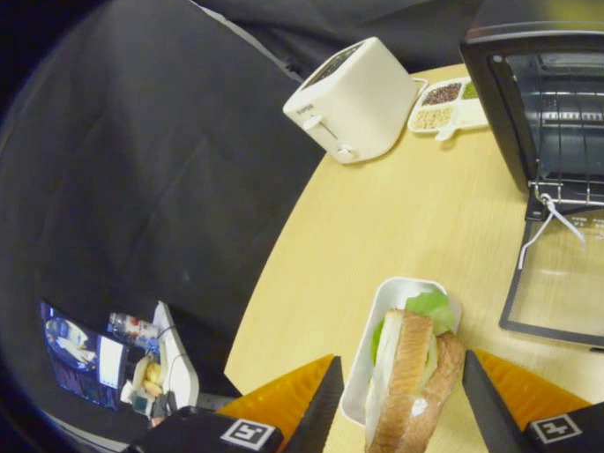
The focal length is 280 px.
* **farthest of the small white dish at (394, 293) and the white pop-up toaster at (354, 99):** the white pop-up toaster
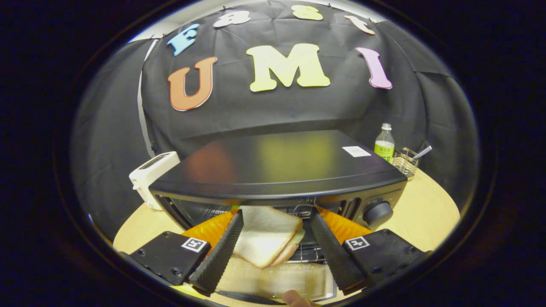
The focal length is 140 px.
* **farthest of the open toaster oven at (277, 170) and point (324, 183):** the open toaster oven at (277, 170)
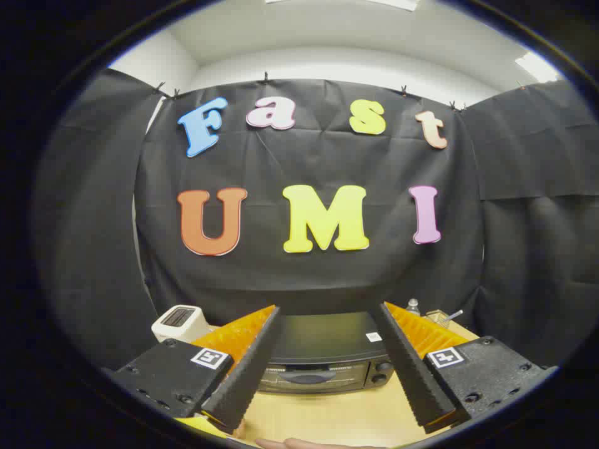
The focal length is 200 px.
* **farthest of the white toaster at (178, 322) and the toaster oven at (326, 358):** the white toaster
